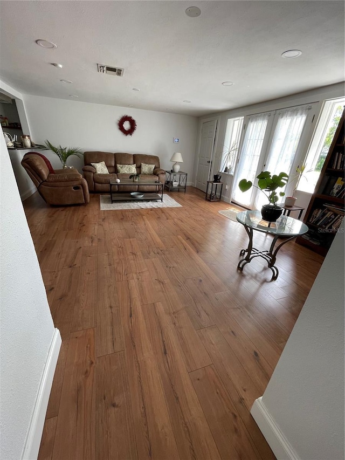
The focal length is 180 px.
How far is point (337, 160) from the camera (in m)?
2.471
